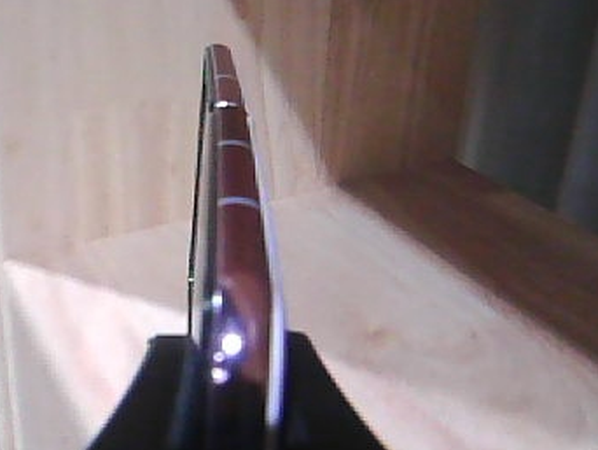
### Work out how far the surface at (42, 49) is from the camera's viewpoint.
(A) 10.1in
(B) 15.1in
(B) 15.1in

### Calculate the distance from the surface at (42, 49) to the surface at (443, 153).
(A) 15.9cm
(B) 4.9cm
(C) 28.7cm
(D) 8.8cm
(C) 28.7cm

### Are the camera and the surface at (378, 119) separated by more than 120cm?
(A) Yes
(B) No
(B) No

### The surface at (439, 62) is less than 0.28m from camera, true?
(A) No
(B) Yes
(A) No

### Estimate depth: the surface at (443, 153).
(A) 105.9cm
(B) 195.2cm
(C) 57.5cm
(C) 57.5cm

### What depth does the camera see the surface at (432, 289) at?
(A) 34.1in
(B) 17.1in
(B) 17.1in

